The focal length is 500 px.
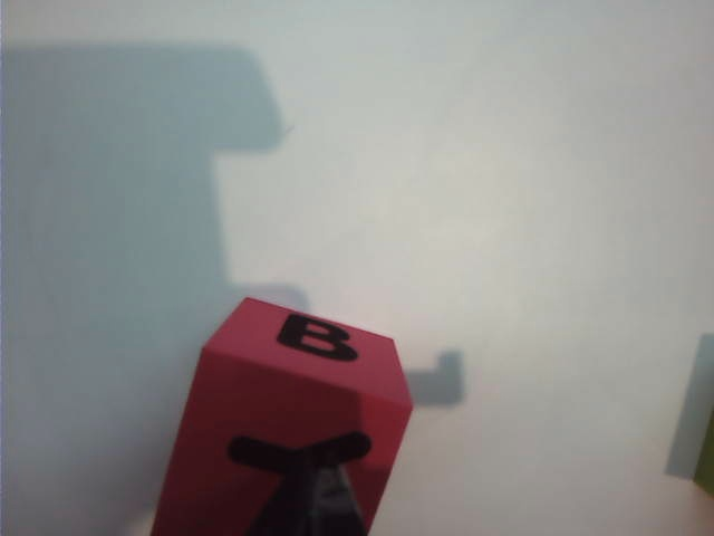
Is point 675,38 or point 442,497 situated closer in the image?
point 675,38

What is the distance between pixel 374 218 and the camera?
0.526 feet

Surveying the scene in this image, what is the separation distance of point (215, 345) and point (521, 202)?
10.3 centimetres

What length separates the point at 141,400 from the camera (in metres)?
0.17

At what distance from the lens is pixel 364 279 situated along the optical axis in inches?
6.44

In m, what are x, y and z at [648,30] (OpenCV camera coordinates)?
(0.086, -0.072, 0.154)

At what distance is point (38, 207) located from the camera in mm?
156

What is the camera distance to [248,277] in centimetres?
16.2

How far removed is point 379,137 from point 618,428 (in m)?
0.13

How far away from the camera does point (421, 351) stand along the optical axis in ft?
0.55

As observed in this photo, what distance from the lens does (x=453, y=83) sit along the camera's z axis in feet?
0.51

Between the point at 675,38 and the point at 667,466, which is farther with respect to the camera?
the point at 667,466

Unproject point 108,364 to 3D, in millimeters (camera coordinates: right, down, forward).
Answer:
(-83, 31, 165)

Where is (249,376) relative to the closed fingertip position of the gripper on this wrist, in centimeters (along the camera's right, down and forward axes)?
(-1.8, -1.3, 2.1)

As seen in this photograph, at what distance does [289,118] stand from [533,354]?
110 mm

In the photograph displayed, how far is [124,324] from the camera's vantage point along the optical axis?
0.16 m

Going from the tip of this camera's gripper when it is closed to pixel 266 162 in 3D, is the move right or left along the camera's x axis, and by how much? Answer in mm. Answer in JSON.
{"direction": "left", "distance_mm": 22}

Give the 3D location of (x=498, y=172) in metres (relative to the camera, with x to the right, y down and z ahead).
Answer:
(0.041, -0.030, 0.159)

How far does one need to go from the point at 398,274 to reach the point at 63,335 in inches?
4.30

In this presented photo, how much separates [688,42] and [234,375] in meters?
0.16

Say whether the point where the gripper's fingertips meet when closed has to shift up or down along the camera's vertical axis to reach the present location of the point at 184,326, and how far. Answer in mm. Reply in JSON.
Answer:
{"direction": "up", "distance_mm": 19}

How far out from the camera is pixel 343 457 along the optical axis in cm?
12.0

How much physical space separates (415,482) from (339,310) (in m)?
0.07

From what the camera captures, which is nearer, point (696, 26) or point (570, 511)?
point (696, 26)

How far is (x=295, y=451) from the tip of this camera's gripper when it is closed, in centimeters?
2.5
